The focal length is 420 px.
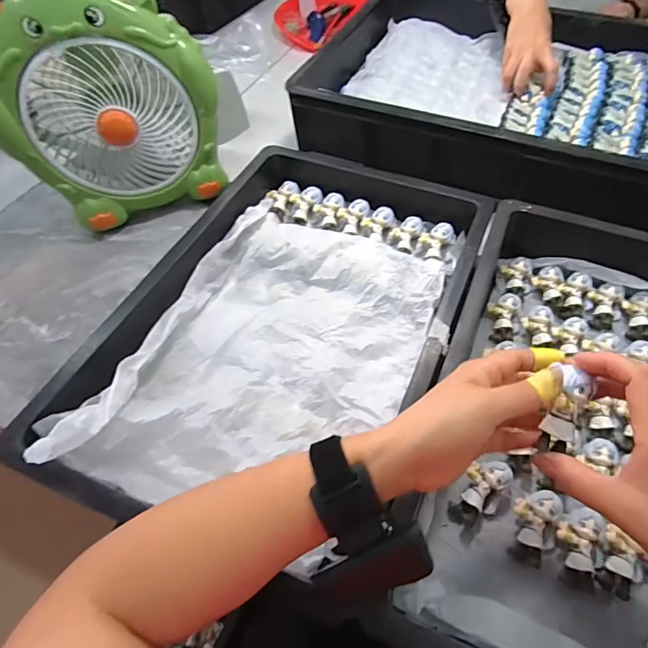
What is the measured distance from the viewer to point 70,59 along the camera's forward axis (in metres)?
0.469

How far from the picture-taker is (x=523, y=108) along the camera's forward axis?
58.0cm

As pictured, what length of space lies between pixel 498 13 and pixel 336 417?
26.26 inches

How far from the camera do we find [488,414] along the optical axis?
238 mm

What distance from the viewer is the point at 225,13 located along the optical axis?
0.970 meters

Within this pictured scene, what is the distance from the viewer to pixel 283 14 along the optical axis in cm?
91.8

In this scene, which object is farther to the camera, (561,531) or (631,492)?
(561,531)

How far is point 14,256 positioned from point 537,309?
712mm

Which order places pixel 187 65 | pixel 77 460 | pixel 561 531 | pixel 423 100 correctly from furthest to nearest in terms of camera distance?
pixel 423 100
pixel 187 65
pixel 77 460
pixel 561 531

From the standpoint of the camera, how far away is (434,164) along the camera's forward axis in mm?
572

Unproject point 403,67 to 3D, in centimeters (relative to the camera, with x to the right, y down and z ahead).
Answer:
(14.1, -43.8, 70.4)

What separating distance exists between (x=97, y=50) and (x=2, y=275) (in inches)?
13.80

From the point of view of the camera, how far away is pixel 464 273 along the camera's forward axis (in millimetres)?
416

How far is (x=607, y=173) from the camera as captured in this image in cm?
47.3

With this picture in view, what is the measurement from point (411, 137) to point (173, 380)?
0.416 m

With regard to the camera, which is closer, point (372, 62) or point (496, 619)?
point (496, 619)

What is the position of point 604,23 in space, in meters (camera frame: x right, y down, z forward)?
(0.446, -0.477, 0.611)

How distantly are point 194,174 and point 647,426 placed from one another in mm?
581

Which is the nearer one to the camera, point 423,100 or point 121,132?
point 121,132

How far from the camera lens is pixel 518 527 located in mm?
355

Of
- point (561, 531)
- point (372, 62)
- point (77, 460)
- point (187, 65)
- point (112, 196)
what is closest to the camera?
point (561, 531)

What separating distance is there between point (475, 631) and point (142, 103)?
0.633 metres

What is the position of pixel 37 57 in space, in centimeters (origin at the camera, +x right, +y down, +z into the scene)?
(-28.4, -27.0, 46.6)
